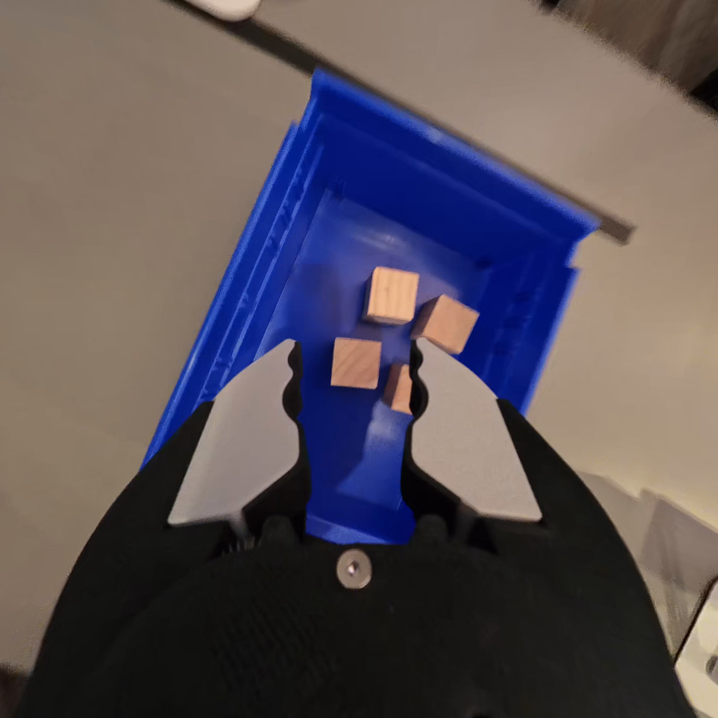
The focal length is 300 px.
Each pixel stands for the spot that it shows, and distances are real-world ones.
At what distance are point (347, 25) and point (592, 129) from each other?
0.27 meters

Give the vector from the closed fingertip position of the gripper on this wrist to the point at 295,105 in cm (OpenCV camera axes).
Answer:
(-5.7, -23.0, 13.5)

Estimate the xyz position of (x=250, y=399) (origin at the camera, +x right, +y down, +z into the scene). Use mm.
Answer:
(-34, 13, 94)

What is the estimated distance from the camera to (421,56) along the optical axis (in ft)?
0.97

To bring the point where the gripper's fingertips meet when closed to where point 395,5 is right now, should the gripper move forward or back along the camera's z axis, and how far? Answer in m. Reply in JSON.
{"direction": "forward", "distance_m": 0.145}

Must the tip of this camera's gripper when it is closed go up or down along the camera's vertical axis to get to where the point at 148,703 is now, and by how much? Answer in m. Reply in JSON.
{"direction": "down", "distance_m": 0.049}

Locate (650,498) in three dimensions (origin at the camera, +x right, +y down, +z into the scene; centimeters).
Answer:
(35.4, 17.0, 36.6)

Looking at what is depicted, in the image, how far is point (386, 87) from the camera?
0.29 metres

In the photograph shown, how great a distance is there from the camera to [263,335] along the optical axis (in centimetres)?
27.6

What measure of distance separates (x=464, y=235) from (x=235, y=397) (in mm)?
253

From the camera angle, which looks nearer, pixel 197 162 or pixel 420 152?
pixel 420 152

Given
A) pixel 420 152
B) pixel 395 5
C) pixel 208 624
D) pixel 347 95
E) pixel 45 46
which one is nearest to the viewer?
pixel 208 624

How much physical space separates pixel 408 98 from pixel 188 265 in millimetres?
265

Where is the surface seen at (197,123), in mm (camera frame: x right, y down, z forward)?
(-145, -211, 270)

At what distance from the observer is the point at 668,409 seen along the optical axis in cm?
34.4

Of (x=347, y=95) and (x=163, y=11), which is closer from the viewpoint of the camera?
(x=347, y=95)

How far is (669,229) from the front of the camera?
13.26 inches

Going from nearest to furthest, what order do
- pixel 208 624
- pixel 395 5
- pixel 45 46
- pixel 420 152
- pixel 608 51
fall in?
pixel 208 624 → pixel 420 152 → pixel 45 46 → pixel 395 5 → pixel 608 51

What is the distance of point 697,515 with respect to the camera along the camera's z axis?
14.86 inches

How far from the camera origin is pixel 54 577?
25.9 centimetres

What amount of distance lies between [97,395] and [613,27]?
1901 millimetres

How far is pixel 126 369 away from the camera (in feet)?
0.87

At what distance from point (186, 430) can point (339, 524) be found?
0.20 m

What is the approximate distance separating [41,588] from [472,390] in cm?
39.3

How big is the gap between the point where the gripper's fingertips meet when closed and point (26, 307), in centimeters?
30.2

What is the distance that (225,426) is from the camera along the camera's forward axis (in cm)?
8.4

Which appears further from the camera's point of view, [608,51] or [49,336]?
[608,51]
